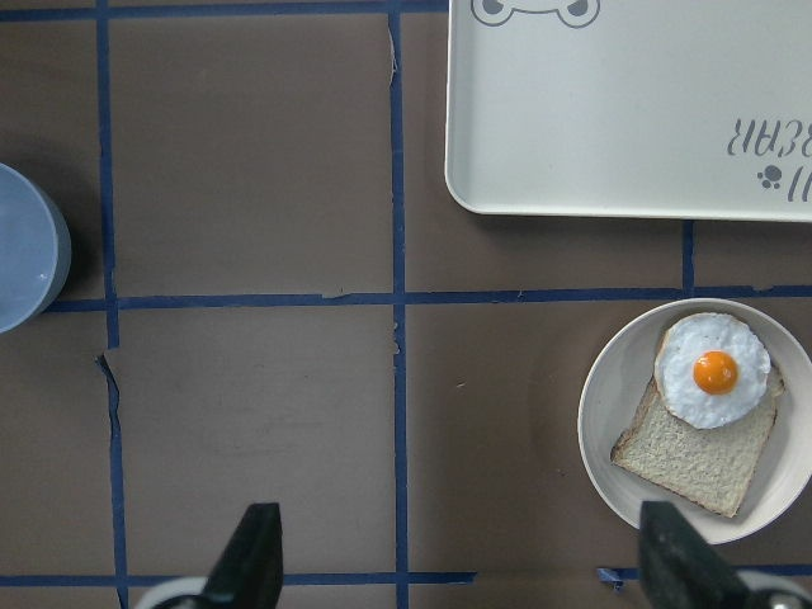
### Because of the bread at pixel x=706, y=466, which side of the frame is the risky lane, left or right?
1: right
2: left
1

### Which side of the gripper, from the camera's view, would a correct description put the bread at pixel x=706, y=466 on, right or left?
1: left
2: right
2

